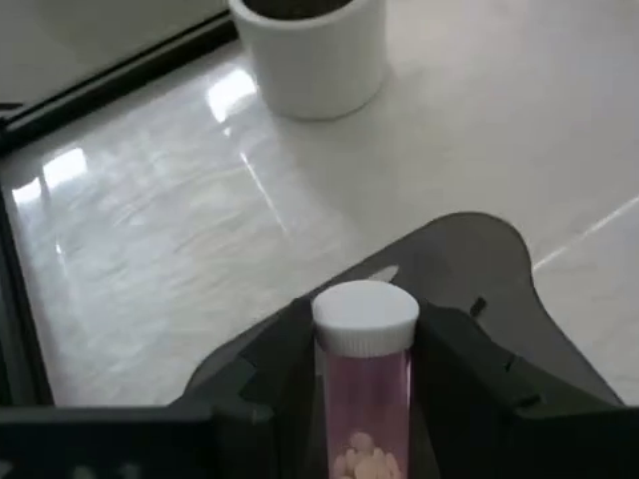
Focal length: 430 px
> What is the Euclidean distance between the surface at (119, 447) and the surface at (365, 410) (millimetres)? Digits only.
75
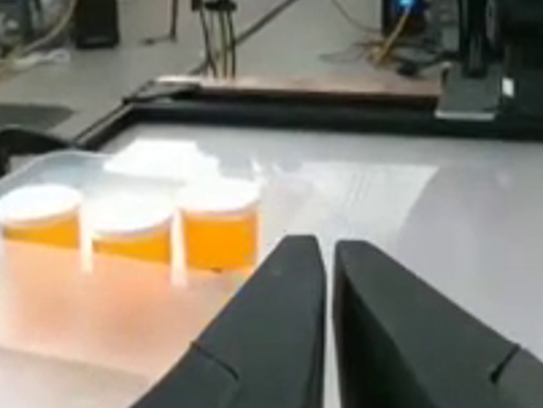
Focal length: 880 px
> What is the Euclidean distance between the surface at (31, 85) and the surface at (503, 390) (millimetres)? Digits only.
3364
